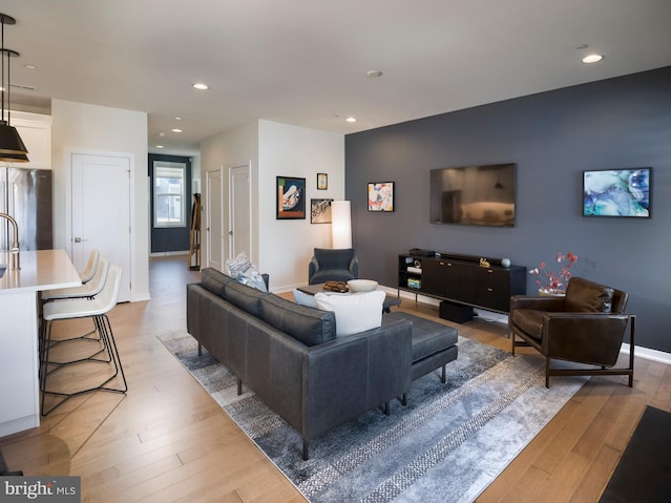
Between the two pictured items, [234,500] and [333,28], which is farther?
[333,28]

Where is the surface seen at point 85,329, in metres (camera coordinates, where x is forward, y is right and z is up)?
(4.40, -2.89, -0.90)

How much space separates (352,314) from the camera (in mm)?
2404

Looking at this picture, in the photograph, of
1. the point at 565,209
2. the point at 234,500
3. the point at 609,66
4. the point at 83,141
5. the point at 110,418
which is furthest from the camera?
the point at 83,141

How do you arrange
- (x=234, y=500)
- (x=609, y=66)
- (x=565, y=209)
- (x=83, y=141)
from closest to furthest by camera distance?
(x=234, y=500)
(x=609, y=66)
(x=565, y=209)
(x=83, y=141)

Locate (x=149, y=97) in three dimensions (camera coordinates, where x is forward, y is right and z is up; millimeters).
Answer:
(4786, -2337, 1943)

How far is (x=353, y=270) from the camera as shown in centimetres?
573

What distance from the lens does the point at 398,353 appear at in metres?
2.55

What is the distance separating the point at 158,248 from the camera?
10713 mm

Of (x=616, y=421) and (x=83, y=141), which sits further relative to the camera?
(x=83, y=141)

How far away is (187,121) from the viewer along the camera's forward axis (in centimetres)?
616

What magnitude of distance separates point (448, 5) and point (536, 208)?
9.24 ft

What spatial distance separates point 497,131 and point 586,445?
375cm

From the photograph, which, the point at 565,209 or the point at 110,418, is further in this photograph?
the point at 565,209

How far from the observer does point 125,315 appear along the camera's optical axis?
5.00 m

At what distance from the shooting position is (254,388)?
2581mm

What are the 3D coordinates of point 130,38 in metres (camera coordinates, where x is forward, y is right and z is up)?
(3.11, -1.67, 1.74)

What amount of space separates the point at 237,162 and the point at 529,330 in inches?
205

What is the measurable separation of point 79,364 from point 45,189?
254cm

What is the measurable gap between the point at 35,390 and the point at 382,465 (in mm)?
2247

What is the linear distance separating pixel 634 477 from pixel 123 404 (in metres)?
3.01

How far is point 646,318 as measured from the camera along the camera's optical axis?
151 inches

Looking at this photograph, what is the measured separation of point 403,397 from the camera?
282 centimetres
